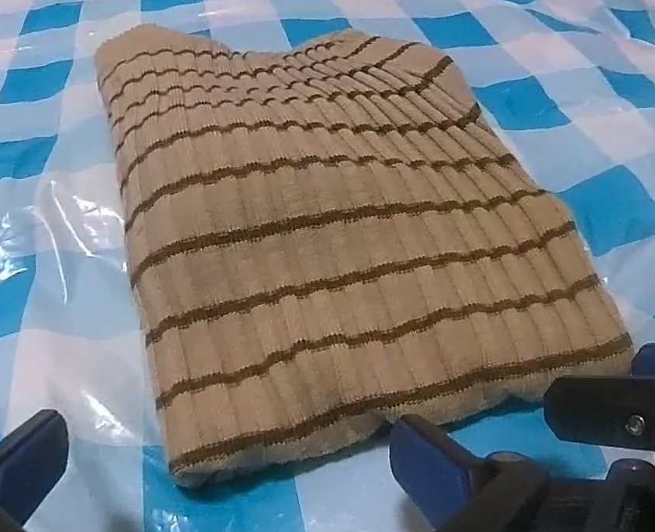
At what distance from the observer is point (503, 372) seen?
0.197 meters

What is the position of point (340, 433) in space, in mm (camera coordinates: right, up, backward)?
(5, -56, -192)

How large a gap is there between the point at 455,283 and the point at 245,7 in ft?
1.123

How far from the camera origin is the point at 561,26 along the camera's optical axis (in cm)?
44.6

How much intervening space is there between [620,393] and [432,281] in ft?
0.312

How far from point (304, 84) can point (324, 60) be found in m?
0.039

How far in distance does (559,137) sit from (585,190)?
0.053 m

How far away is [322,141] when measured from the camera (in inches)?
9.90

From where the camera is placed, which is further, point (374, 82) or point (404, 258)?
point (374, 82)

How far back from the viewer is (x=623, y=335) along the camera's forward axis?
204mm

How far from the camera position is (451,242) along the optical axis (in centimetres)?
22.5

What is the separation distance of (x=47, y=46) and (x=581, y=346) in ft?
1.446

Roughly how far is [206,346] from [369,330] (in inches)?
2.26

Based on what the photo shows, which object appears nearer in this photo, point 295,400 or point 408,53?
point 295,400

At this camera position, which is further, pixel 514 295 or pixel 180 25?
pixel 180 25

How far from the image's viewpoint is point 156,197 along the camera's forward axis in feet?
0.747

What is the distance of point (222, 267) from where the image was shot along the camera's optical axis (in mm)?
214

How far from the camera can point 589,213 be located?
0.292m

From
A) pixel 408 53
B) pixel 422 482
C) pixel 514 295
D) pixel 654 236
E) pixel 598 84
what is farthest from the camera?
pixel 598 84

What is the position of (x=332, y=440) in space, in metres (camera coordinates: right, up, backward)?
(0.003, -0.059, -0.191)

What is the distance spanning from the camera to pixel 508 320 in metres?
0.207

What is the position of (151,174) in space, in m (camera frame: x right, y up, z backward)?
(-0.073, 0.039, -0.234)

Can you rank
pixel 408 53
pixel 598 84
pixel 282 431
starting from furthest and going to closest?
pixel 598 84 > pixel 408 53 > pixel 282 431
